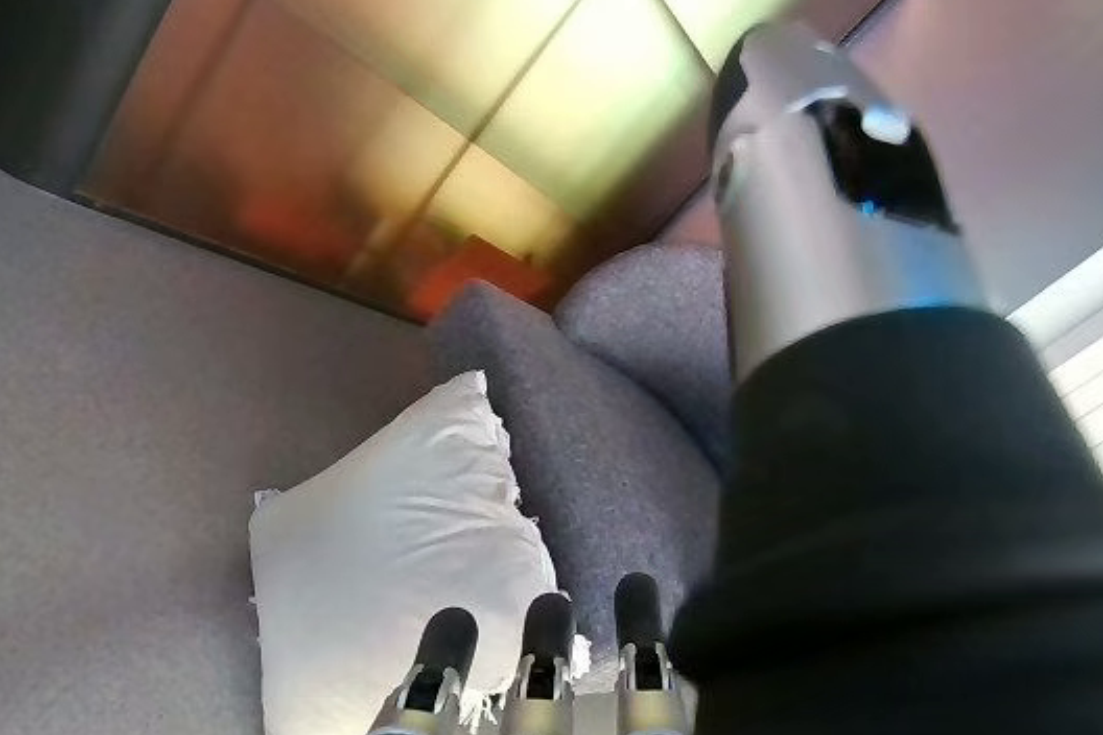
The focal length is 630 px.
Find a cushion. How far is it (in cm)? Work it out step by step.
Location: (389, 573)
Edges: (257, 640), (535, 524)
Apparent size = √((535 − 257)² + (640 − 524)²) = 301 px
Physical size ≈ 33.3 cm
Distance from the camera = focal length × physical size ÷ apparent size = 630 × 33.3 ÷ 301 = 69.7 cm
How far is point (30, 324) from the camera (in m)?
0.780
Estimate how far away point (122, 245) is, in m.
0.970
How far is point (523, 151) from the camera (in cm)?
127.3
